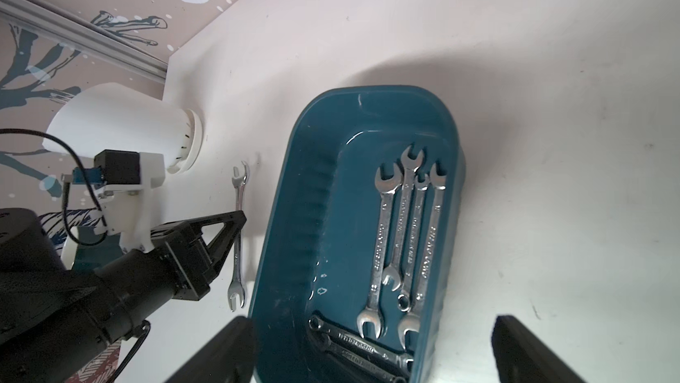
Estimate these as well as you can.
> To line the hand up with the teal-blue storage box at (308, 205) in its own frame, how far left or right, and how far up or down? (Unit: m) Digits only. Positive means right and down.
-0.066, 0.068
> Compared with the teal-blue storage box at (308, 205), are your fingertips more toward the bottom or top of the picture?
bottom
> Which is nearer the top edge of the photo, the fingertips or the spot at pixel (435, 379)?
the fingertips
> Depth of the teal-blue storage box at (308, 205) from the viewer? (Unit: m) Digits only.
0.286
